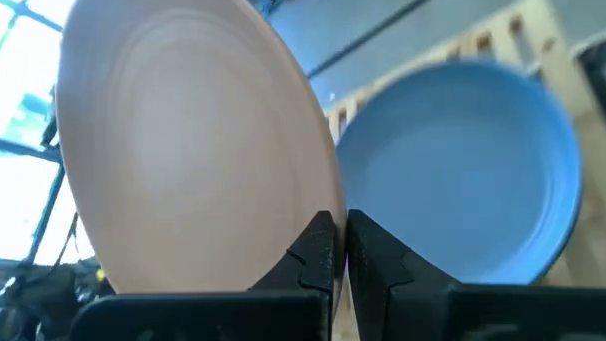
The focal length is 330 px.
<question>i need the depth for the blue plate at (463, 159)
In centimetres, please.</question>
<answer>25.0 cm</answer>
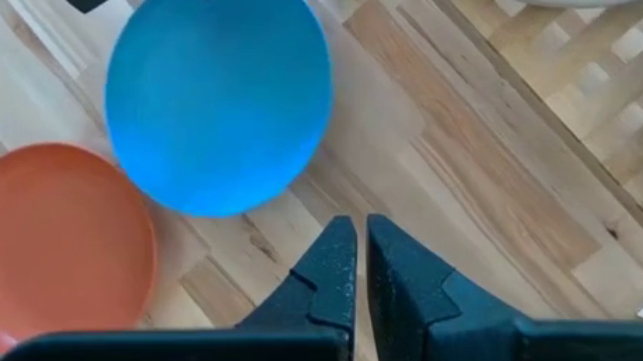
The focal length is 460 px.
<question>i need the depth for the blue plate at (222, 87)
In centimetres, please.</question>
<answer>37.3 cm</answer>
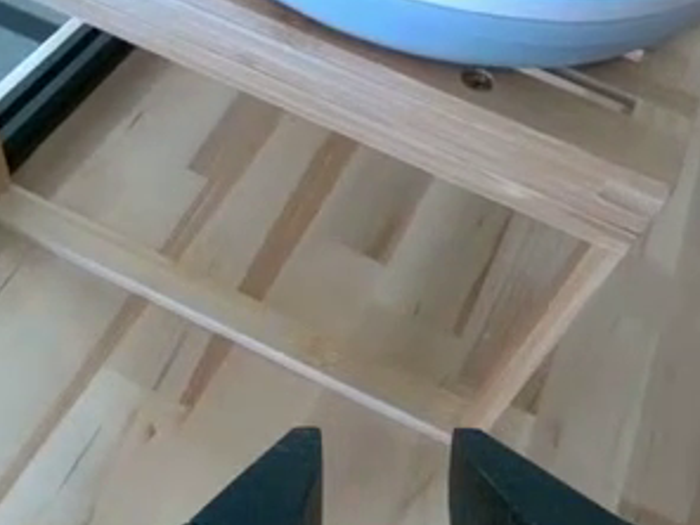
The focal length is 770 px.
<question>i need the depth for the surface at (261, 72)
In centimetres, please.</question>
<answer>22.0 cm</answer>
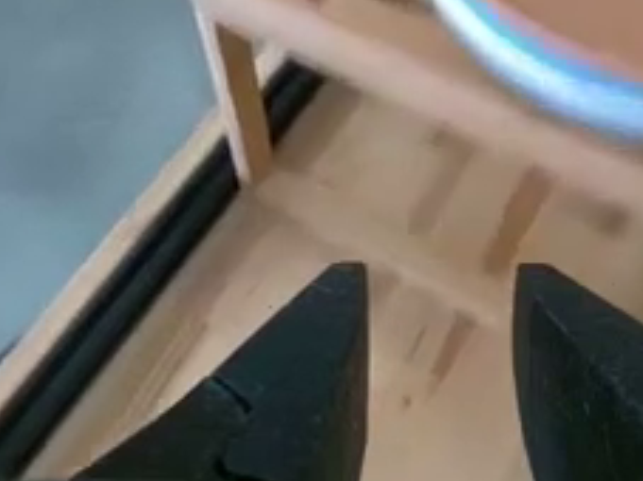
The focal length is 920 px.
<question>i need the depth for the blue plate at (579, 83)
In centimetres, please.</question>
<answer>26.0 cm</answer>
